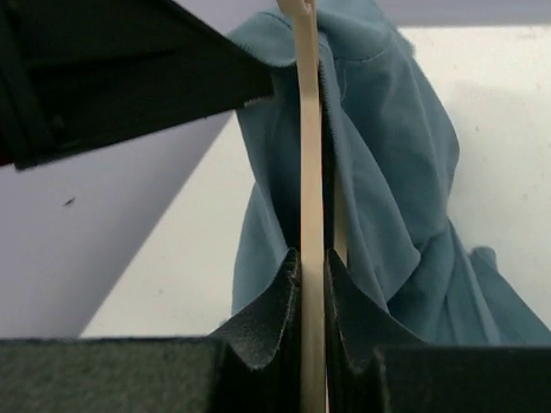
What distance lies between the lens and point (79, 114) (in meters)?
0.129

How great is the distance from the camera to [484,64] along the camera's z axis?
528 mm

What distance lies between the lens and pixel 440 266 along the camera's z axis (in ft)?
1.169

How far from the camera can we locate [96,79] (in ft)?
0.426

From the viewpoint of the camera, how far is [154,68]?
0.457ft

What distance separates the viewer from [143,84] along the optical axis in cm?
13.8

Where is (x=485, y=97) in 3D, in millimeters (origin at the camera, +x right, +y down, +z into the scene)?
(235, -123, 501)

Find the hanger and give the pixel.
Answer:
(307, 143)

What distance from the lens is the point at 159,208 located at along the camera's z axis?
2.331 ft

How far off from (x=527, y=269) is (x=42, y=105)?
0.385m

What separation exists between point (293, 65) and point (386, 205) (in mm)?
93

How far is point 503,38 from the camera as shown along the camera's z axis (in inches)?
21.08

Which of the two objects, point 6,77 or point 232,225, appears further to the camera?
point 232,225

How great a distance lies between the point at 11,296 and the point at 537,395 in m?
0.661

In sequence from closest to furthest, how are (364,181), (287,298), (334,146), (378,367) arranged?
1. (378,367)
2. (287,298)
3. (334,146)
4. (364,181)

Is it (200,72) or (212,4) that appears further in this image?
(212,4)

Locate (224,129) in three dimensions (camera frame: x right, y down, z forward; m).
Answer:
(-0.075, -0.115, 0.702)

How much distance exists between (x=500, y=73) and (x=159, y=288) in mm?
476
